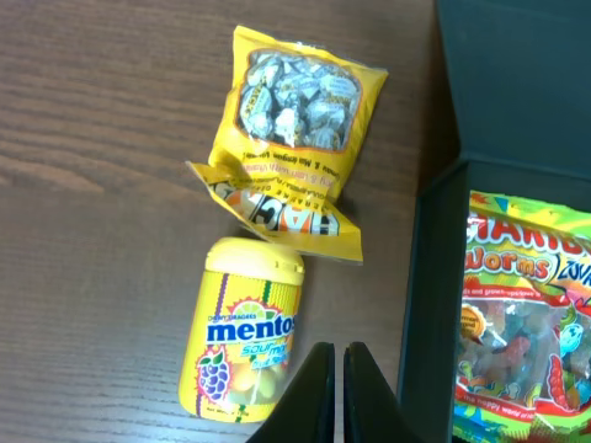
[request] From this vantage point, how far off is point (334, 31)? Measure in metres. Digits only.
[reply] 0.302
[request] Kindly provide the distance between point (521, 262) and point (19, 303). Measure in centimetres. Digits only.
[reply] 31.5
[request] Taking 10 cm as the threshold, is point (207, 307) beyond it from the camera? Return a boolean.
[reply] True
